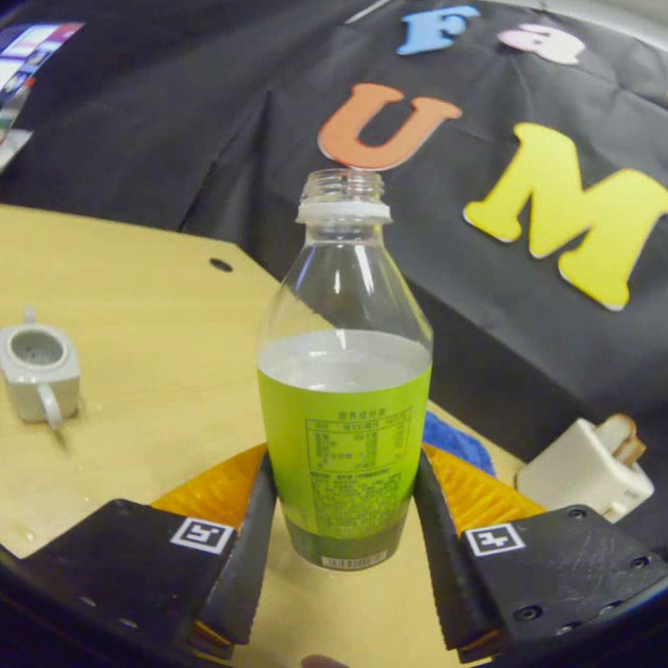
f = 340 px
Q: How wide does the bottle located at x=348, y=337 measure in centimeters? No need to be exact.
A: about 5 cm
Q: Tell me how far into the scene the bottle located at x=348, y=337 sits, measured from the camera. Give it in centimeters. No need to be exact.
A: about 9 cm
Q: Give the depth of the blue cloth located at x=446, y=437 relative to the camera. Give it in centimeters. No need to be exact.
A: about 39 cm
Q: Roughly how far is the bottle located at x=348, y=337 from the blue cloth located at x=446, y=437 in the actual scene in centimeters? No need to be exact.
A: about 35 cm
